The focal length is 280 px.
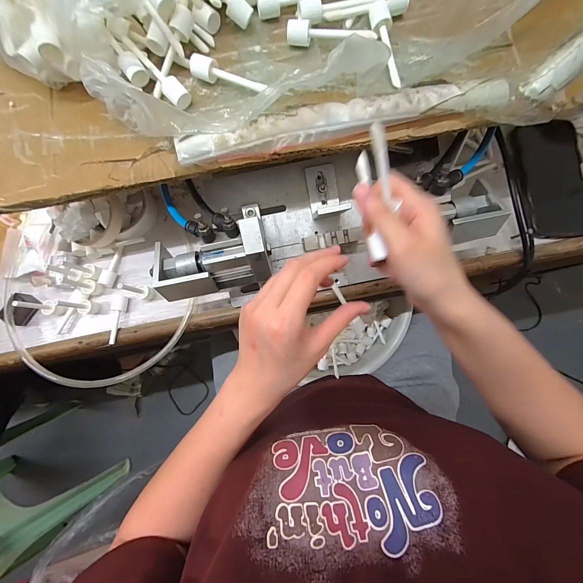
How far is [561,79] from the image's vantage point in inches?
9.83

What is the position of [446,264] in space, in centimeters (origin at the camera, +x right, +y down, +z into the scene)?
(11.4, -2.0, 20.9)

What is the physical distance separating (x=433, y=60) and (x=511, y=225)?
0.237 metres

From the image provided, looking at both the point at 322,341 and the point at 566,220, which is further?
the point at 566,220

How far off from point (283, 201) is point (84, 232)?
25.8cm

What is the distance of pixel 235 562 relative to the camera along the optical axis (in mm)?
156

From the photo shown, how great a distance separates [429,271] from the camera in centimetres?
20.8

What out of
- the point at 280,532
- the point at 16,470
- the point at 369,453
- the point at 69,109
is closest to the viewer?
the point at 280,532

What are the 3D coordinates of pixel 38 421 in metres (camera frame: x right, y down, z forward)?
(-0.802, 0.413, 0.897)

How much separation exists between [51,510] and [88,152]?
3.177ft

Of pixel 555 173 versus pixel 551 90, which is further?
pixel 555 173

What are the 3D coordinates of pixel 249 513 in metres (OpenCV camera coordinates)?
(-0.027, 0.140, 0.178)

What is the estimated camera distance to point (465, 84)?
252 mm

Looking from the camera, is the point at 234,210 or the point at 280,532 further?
the point at 234,210

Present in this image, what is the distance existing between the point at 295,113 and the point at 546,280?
136.4 centimetres

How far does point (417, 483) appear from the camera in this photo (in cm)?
19.1

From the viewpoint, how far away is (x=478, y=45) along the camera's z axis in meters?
0.270

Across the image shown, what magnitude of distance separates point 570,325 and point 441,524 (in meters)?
1.392

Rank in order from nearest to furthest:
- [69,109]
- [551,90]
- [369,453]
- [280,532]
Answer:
1. [280,532]
2. [369,453]
3. [551,90]
4. [69,109]

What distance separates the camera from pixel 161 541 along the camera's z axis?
0.228 m

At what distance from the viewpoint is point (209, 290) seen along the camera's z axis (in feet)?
1.053

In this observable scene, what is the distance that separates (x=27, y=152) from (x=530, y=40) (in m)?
0.503

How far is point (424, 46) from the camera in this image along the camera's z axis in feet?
0.904
